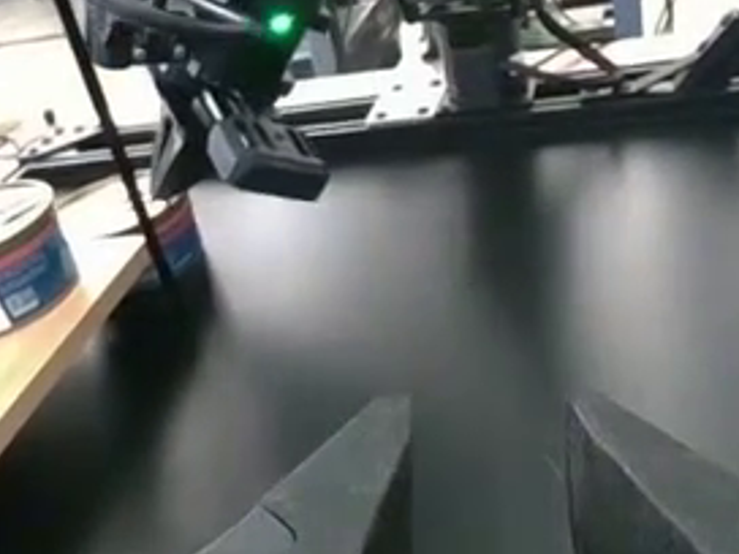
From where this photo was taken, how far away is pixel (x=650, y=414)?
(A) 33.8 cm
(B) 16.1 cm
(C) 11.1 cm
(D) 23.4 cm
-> A
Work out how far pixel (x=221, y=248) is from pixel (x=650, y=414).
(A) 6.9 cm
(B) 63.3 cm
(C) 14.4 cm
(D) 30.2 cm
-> D
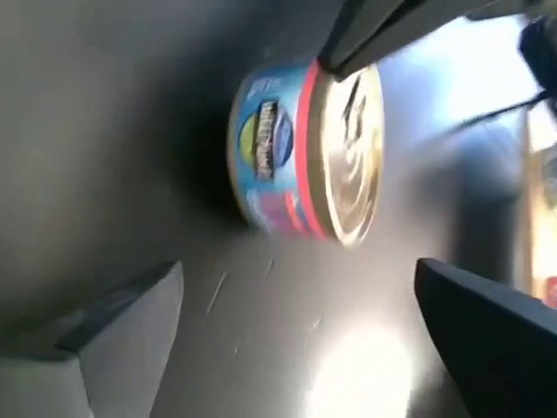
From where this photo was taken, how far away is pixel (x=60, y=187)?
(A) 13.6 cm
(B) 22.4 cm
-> A
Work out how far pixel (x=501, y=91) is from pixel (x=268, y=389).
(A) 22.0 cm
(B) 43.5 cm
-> B
